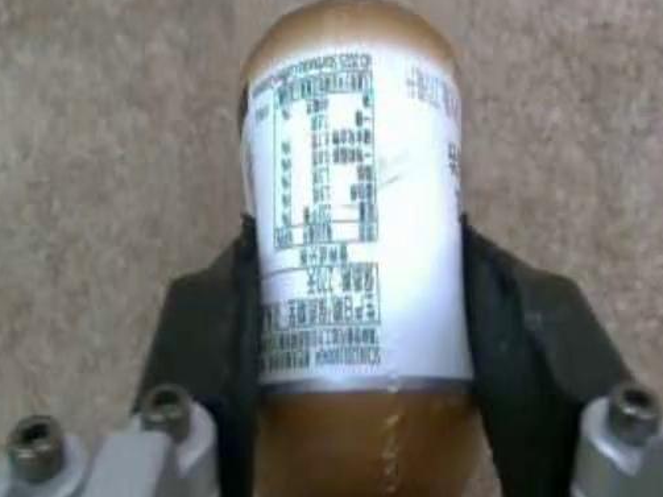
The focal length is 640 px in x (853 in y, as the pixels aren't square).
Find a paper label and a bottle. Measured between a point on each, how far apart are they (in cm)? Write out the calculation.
Paper label: at (353, 124), depth ≈ 11.6 cm
Bottle: at (367, 447), depth ≈ 10.7 cm
Difference across the image ≈ 4.2 cm
Depth difference = 11.6 − 10.7 = 0.9 cm
Straight-line distance = √(difference across the image² + depth difference²) = √(4.2² + 0.9²) = 4.3 cm
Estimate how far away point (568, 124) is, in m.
0.172
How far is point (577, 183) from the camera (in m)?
0.167
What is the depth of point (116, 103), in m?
0.179
